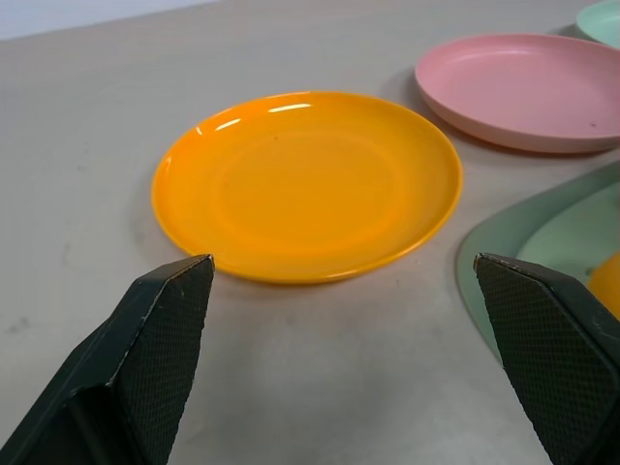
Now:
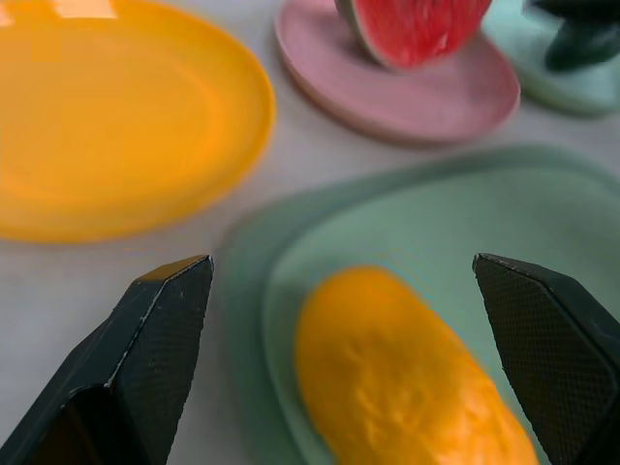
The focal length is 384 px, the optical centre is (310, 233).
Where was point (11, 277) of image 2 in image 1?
[287, 320]
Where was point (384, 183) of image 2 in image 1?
[569, 192]
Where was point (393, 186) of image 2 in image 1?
[580, 192]
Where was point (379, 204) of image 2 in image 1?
[576, 210]
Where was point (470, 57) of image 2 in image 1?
[597, 69]
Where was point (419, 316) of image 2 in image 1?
out of view
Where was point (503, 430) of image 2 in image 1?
out of view
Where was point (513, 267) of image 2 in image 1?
on the gripper
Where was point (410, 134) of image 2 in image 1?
[576, 144]
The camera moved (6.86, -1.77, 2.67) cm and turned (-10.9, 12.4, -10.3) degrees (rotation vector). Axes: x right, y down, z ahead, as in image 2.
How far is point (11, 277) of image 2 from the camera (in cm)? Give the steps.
Same point in image 1: (287, 320)
Lens distortion: small
With the camera's turn undone = (287, 320) rotated by (10.9, -12.4, 10.3) degrees = (194, 234)
Parallax in x = 194 − 11 = 183 px
Pixels from centre = 194 − 310 = -116 px
Depth = (focal length × move right − pixels from centre × move ahead) ÷ parallax = (384 × 6.86 − (-116) × 2.67) ÷ 183 = (2634.24 − (-309.72)) ÷ 183 = 2943.96 ÷ 183 = 16.1 cm
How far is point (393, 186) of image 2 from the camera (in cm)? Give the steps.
Same point in image 1: (580, 192)
Lens distortion: small
With the camera's turn undone = (580, 192) rotated by (10.9, -12.4, 10.3) degrees = (485, 164)
Parallax in x = 485 − 393 = 92 px
Pixels from centre = 485 − 310 = 175 px
Depth = (focal length × move right − pixels from centre × move ahead) ÷ parallax = (384 × 6.86 − 175 × 2.67) ÷ 92 = (2634.24 − 467.25) ÷ 92 = 2166.99 ÷ 92 = 23.6 cm
